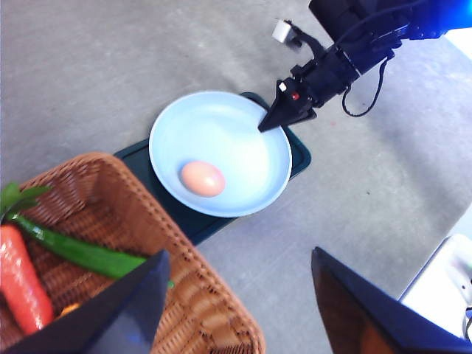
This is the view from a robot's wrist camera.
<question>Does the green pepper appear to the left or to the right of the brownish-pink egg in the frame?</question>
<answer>left</answer>
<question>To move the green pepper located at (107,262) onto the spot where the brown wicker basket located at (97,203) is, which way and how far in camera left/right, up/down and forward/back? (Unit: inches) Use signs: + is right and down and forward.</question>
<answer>(-1.4, -2.3, 2.3)</answer>
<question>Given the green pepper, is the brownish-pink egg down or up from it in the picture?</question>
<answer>up</answer>
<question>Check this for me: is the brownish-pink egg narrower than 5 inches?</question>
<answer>yes</answer>
